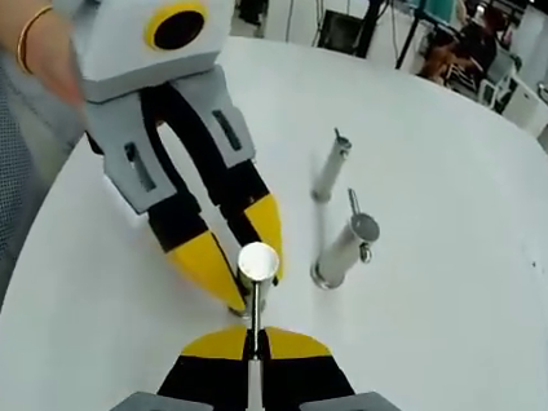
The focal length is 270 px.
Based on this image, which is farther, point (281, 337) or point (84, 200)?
point (84, 200)

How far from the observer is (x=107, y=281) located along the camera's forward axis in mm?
161

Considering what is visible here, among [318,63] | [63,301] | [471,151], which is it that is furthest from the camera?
[318,63]

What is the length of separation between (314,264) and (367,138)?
192mm

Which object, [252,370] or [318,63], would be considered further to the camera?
[318,63]

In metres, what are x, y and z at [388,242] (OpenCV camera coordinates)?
(0.101, 0.032, 0.225)

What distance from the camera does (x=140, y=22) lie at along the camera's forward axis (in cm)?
7.5

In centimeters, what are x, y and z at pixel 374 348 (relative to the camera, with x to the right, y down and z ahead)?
(7.4, 10.0, 16.6)

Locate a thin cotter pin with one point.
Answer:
[253,308]

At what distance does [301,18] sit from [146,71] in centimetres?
205.5

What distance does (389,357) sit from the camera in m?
0.16

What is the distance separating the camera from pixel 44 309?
0.13 meters

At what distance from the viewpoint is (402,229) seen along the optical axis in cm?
23.8

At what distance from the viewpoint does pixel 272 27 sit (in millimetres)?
1757

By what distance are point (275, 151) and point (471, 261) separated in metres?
0.24

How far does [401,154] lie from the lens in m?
0.31

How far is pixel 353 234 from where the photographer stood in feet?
0.47

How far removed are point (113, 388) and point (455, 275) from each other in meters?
0.29
